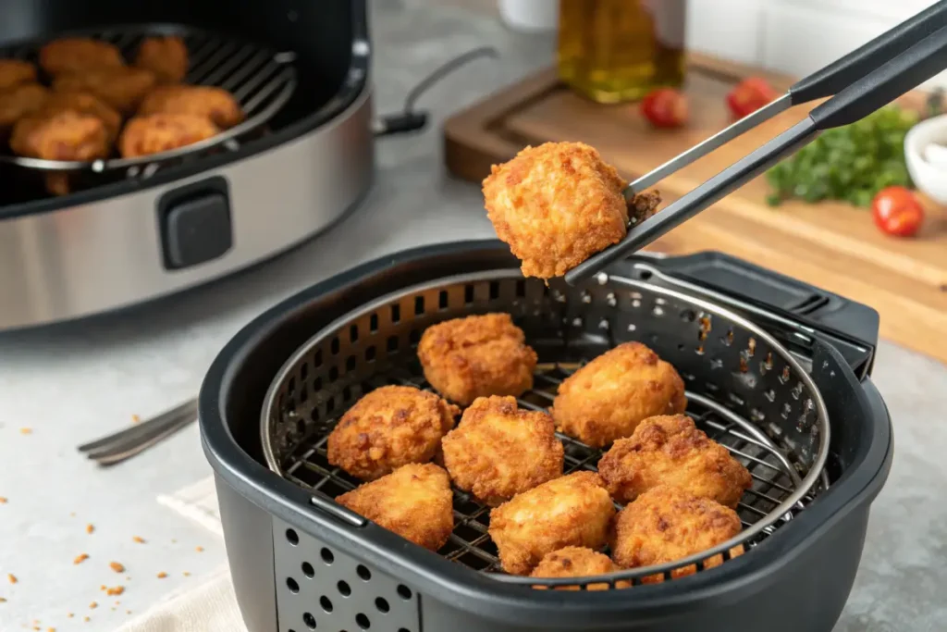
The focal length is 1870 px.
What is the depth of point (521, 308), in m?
0.718
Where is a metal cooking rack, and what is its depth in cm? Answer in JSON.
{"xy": [579, 459], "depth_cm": 66.1}
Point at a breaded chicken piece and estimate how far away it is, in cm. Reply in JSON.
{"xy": [557, 206], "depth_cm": 61.1}
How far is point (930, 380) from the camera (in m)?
0.792
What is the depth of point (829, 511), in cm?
55.5
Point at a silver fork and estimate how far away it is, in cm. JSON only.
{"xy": [141, 435], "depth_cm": 75.3}
